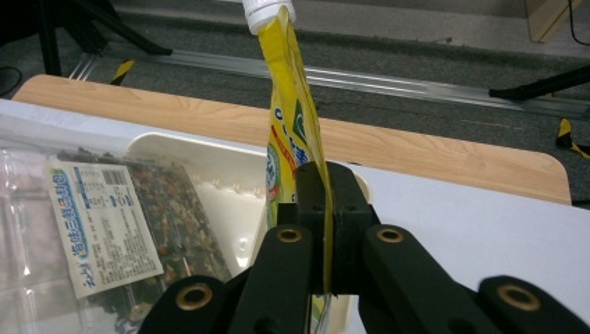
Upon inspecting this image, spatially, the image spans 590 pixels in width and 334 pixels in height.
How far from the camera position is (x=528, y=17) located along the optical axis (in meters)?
1.26

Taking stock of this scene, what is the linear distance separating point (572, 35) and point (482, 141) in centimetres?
64.4

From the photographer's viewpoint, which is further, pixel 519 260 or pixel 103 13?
pixel 103 13

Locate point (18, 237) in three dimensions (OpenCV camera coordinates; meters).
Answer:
(-0.154, 0.039, 0.168)

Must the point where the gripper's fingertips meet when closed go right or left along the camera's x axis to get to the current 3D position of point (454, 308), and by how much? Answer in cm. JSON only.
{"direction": "right", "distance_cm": 1.8}

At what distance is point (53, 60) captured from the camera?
1.22m

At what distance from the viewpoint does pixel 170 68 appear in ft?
4.41

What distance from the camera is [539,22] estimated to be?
1179mm

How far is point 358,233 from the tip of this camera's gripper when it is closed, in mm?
35

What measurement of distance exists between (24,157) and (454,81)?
1291mm

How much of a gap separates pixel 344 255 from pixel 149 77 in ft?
4.85

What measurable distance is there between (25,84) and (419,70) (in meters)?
1.20

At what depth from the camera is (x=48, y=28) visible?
3.904 feet

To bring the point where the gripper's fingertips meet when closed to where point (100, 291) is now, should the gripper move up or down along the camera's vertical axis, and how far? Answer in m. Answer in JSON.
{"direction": "down", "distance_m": 0.067}

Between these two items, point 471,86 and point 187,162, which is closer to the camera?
point 187,162

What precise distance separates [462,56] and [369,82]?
0.40m

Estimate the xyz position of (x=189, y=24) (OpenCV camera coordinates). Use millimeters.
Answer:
(-499, -688, 1441)

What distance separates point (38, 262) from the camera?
168 millimetres

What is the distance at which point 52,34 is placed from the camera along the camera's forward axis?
120.9 centimetres

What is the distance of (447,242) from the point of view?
31.3 cm

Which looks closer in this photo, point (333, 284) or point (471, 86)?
point (333, 284)

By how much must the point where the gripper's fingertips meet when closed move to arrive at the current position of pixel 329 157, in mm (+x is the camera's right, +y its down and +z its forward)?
(37, -21, 278)

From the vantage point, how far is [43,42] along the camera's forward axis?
1199 millimetres

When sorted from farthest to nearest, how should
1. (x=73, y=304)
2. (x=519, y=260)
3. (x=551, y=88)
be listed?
(x=551, y=88), (x=519, y=260), (x=73, y=304)

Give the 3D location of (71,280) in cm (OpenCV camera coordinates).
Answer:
(-13.0, 6.6, 17.5)

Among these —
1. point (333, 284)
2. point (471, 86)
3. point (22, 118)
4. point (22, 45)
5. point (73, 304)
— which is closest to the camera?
point (333, 284)

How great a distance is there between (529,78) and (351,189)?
1401mm
